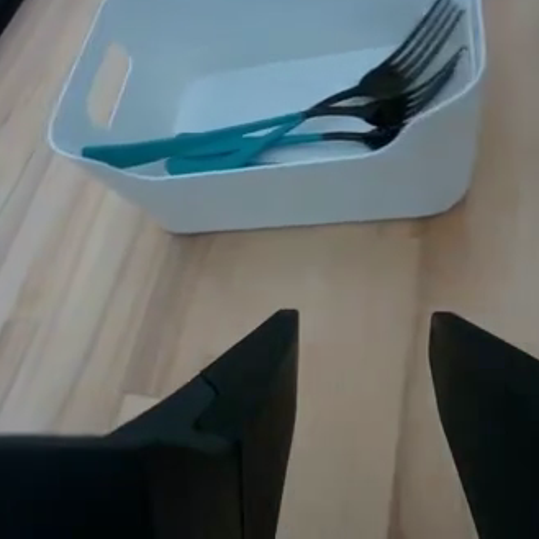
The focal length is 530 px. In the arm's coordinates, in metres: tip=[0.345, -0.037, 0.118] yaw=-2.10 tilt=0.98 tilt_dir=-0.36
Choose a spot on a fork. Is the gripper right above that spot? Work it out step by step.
Fork: at (398, 71)
Going straight down, the gripper lands at: (426, 470)
Error right in the image ≈ 0.009 m (measured parallel to the ground, though from here the point appears left of the landing spot)
Error up in the image ≈ 0.204 m
Image right, in the arm's axes = (cos(yaw), sin(yaw)) = (cos(-2.10), sin(-2.10)) = (-0.505, -0.863)
Image up, in the arm's axes = (-sin(yaw), cos(yaw)) = (0.863, -0.505)
Move = error right · image right + error up · image up = 0.009 · (-0.505, -0.863) + 0.204 · (0.863, -0.505) = (0.172, -0.111) m
Goal = tip + move = (0.345, -0.037) + (0.172, -0.111) = (0.517, -0.148) m
Distance to move = √(0.172² + (-0.111)²) = 0.205 m
Lined up (within 0.02 m)? 0.205 ≥ 0.02, so no
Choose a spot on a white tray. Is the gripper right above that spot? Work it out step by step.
White tray: at (249, 28)
Going straight down, the gripper lands at: (426, 470)
Error right in the image ≈ -0.074 m
Error up in the image ≈ 0.242 m
Image right, in the arm's axes = (cos(yaw), sin(yaw)) = (cos(-2.10), sin(-2.10)) = (-0.505, -0.863)
Image up, in the arm's axes = (-sin(yaw), cos(yaw)) = (0.863, -0.505)
Move = error right · image right + error up · image up = -0.074 · (-0.505, -0.863) + 0.242 · (0.863, -0.505) = (0.246, -0.058) m
Goal = tip + move = (0.345, -0.037) + (0.246, -0.058) = (0.591, -0.095) m
Distance to move = √(0.246² + (-0.058)²) = 0.253 m
Lined up (within 0.02 m)? 0.253 ≥ 0.02, so no
